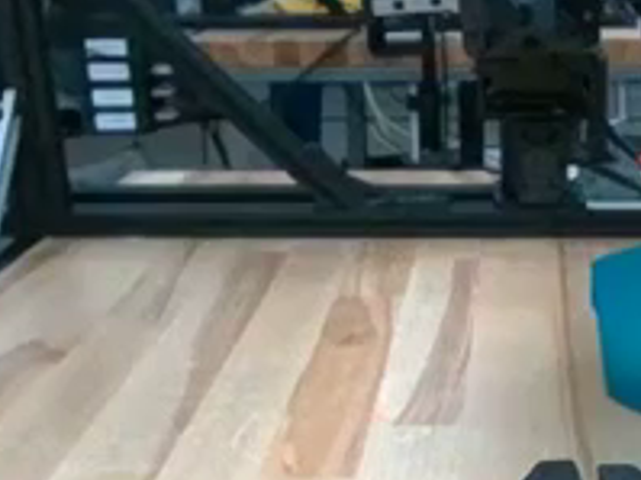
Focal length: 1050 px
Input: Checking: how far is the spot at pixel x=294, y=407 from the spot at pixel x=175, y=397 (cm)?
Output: 6.2 centimetres
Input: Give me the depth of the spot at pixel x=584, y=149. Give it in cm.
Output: 76.0 centimetres
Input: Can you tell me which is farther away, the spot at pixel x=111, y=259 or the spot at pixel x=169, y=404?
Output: the spot at pixel x=111, y=259
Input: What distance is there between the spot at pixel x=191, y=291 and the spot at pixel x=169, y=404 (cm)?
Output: 16.1 centimetres
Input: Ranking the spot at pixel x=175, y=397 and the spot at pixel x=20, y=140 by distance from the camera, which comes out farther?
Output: the spot at pixel x=20, y=140
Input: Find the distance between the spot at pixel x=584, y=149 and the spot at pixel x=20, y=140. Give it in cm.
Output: 39.9 centimetres
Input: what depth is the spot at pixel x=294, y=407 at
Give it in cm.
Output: 52.4 centimetres
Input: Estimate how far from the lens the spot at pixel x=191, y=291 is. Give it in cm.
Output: 69.2 centimetres
